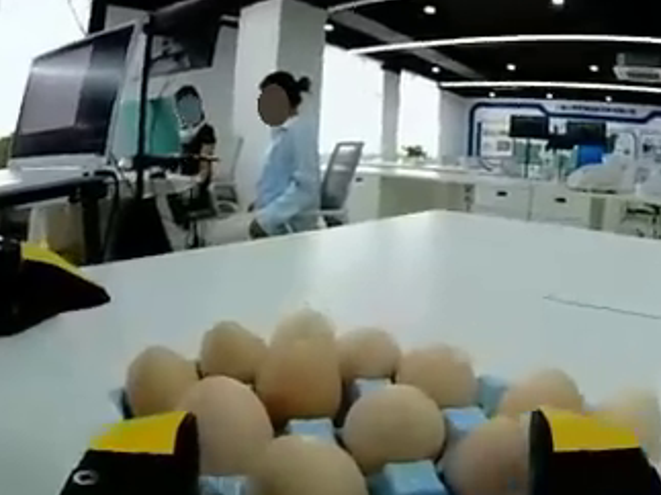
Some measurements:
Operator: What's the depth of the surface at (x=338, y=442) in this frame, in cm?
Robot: 16.4 cm
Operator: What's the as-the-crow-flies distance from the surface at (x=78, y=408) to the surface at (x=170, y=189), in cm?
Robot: 193.9 cm
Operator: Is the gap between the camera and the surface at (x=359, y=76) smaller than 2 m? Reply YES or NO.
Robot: NO
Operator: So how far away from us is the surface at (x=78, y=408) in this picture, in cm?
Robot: 22.0 cm
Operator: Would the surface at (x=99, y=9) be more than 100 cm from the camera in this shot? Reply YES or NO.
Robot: NO
